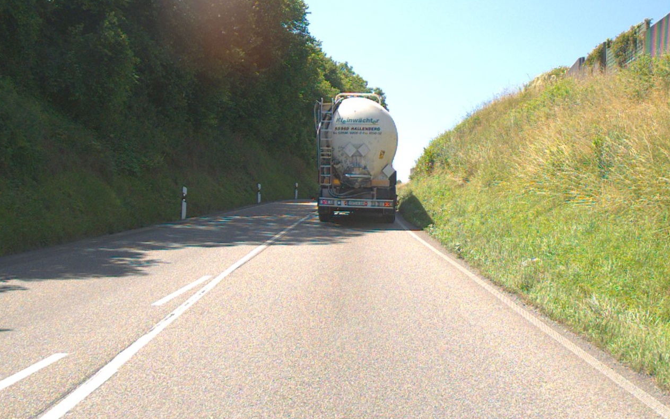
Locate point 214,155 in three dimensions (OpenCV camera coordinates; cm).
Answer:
(-596, -254, 4264)

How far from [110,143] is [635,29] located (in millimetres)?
20686

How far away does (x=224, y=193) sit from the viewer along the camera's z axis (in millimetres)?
39242

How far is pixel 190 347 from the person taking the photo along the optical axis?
8047 millimetres

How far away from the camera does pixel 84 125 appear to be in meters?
27.8

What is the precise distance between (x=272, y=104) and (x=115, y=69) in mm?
32460

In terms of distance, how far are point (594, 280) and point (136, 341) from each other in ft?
21.6

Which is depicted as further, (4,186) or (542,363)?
(4,186)

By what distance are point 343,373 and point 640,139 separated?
10593 mm

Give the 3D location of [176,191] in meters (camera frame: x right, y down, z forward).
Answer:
(-5.74, -0.64, 31.30)

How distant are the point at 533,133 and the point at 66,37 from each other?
18266 millimetres

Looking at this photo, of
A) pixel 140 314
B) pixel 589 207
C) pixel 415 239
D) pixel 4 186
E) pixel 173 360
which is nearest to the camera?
pixel 173 360

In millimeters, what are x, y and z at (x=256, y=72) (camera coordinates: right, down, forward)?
(-4440, -7414, 48623)

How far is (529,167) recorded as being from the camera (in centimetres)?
2186

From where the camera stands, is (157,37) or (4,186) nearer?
(4,186)

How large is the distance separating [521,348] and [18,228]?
12.8 metres

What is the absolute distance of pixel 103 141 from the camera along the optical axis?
92.3ft

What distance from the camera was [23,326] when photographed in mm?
8934

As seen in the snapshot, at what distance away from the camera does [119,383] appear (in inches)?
261

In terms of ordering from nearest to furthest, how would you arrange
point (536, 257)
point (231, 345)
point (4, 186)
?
point (231, 345), point (536, 257), point (4, 186)

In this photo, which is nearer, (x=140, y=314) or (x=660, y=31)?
(x=140, y=314)

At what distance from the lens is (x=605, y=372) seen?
279 inches

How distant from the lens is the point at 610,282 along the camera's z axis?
11.4 meters
